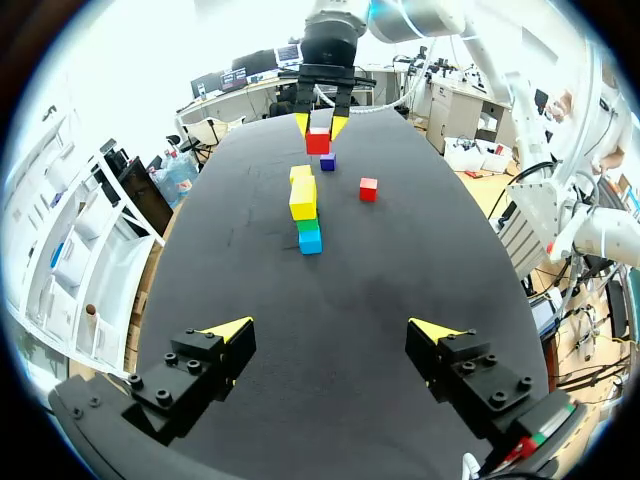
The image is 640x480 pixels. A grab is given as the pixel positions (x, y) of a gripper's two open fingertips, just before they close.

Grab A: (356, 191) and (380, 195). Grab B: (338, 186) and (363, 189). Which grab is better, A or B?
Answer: A

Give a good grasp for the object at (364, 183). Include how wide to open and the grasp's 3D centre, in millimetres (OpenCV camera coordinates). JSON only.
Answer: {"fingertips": [[355, 191], [381, 194]], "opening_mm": 49, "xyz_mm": [72, -97, 385]}

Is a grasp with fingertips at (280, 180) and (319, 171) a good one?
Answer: No

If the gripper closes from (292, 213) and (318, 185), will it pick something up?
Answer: No

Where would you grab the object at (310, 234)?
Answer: [[286, 192], [325, 214]]

